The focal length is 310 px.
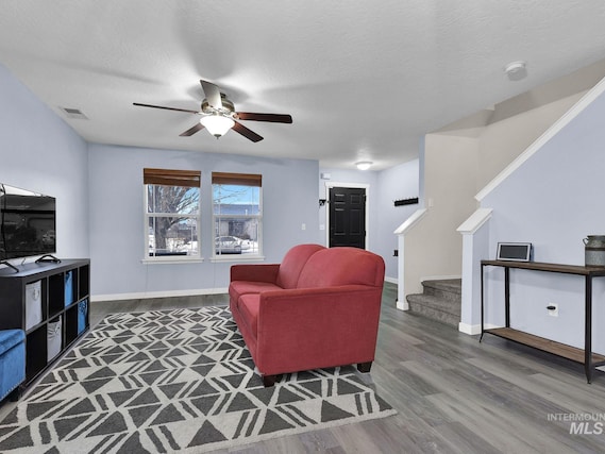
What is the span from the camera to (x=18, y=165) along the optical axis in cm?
261

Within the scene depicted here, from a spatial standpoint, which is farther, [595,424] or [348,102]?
[348,102]

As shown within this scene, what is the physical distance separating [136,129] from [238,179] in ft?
5.80

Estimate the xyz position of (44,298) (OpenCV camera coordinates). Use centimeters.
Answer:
(-196, 54, 226)

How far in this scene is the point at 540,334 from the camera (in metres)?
2.91

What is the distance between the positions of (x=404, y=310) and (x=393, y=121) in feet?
8.05

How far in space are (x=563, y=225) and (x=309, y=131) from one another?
2819 millimetres

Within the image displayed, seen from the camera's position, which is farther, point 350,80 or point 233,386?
point 350,80

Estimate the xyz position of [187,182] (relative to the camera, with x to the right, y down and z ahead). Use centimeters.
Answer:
(-187, -73, 495)

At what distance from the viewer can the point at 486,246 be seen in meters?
3.36

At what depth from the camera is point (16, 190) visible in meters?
2.32

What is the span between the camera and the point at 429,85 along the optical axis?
9.33 ft

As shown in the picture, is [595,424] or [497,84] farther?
[497,84]

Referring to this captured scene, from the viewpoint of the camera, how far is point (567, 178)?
273cm

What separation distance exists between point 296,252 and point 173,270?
2.46 m

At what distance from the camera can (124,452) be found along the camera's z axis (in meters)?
1.46

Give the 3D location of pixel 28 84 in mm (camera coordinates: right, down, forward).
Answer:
(-2463, -1279, 2667)

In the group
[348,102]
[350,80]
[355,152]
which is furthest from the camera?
[355,152]

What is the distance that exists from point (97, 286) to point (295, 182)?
3604 mm

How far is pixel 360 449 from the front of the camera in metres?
1.54

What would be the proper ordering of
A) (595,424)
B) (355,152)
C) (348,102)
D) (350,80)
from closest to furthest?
(595,424) → (350,80) → (348,102) → (355,152)

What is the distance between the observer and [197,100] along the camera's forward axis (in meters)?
3.06

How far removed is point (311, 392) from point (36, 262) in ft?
8.96
